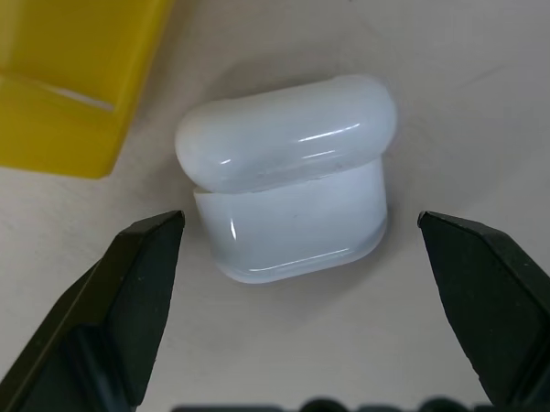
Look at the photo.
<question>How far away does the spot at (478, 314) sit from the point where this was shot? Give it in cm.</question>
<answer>7.7cm</answer>
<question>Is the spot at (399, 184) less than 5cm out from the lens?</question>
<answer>no</answer>
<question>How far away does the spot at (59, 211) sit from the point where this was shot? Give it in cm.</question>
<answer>9.7cm</answer>
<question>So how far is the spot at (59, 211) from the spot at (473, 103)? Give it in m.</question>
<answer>0.120m</answer>
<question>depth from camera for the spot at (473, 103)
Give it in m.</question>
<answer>0.103m</answer>
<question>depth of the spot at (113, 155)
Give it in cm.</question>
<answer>7.5cm</answer>
